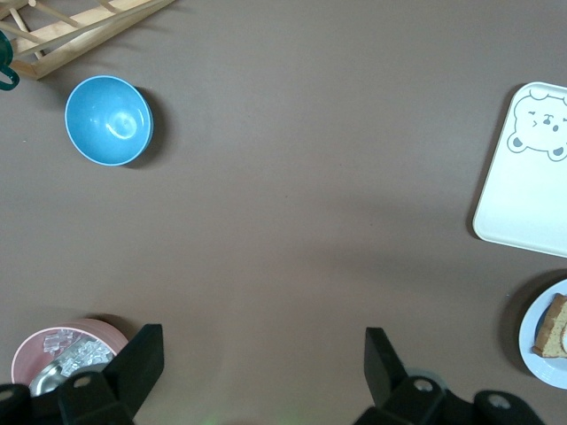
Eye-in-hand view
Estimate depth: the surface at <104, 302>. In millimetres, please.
I'd say 638 mm.
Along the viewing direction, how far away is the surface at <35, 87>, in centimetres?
The surface at <35, 87> sits about 57.0 cm away.
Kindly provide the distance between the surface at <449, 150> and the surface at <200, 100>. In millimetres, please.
Looks like 424 mm.
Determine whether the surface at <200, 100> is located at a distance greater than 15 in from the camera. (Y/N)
Y
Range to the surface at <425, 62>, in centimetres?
That's 54.9 cm.
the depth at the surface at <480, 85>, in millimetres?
Roughly 553 mm from the viewpoint.
